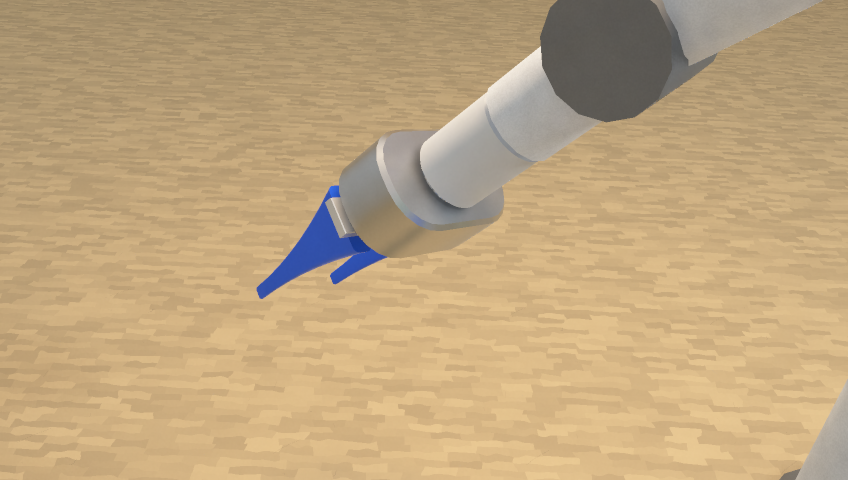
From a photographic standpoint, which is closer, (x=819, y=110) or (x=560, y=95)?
(x=560, y=95)

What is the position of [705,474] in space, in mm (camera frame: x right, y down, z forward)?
(229, 191, 682)

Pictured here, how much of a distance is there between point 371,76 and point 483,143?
1.099 meters

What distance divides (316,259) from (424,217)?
0.260ft

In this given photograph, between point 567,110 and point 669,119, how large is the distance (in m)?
1.043

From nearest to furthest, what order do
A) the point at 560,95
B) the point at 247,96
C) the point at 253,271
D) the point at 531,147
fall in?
the point at 560,95 < the point at 531,147 < the point at 253,271 < the point at 247,96

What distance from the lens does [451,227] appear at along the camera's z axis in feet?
1.394

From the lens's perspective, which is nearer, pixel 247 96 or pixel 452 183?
pixel 452 183

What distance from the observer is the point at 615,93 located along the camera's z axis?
0.343 meters

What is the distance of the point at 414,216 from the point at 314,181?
713 mm

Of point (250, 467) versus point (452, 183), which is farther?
point (250, 467)

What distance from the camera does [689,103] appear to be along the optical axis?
4.642 ft

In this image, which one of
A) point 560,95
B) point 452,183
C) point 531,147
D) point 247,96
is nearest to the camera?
point 560,95

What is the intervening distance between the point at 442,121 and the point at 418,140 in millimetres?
874

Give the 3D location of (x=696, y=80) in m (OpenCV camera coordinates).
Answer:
(0.494, -0.289, 1.518)

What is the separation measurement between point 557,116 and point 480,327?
1.610ft

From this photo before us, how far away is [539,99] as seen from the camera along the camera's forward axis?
37.2 cm

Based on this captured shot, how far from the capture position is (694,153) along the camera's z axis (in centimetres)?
123.6

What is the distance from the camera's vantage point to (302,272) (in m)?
0.473

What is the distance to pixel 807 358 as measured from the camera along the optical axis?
821mm

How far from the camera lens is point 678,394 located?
2.513ft

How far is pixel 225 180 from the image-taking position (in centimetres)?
109.6

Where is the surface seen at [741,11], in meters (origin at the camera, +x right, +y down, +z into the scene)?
(0.116, -0.084, 0.306)
